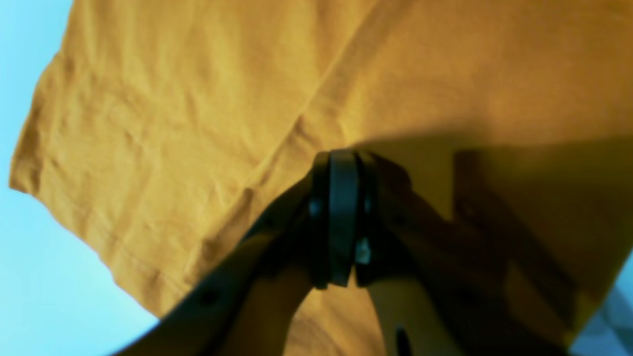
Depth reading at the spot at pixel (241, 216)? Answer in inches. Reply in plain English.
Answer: Estimated at 6.0 inches.
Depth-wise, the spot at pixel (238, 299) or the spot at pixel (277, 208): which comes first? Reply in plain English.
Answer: The spot at pixel (238, 299).
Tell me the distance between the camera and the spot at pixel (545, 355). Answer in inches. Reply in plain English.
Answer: Looks like 1.8 inches.
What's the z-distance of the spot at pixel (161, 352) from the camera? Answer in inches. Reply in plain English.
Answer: Roughly 2.1 inches.
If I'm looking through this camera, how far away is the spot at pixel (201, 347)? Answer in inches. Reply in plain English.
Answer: Roughly 2.1 inches.
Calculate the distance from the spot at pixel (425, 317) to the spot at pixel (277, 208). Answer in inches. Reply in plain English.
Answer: Looks like 1.8 inches.
